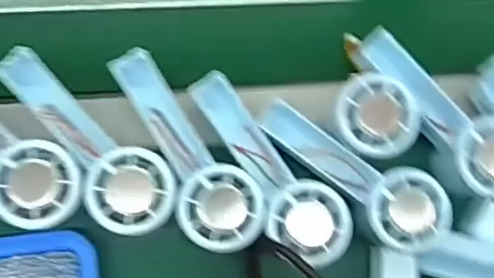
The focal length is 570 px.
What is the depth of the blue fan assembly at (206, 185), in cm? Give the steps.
Edges: (109, 65), (255, 240)
Real size ≈ 15.6 cm
Size in pixels = √((255 - 109)² + (240 - 65)²) = 228 px
Distance = focal length × real size / size in pixels = 570 × 15.6 / 228 = 39.0 cm
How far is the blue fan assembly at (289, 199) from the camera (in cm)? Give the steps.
Edges: (189, 92), (344, 253)
Real size ≈ 15.5 cm
Size in pixels = √((344 - 189)² + (253 - 92)²) = 223 px
Distance = focal length × real size / size in pixels = 570 × 15.5 / 223 = 39.6 cm
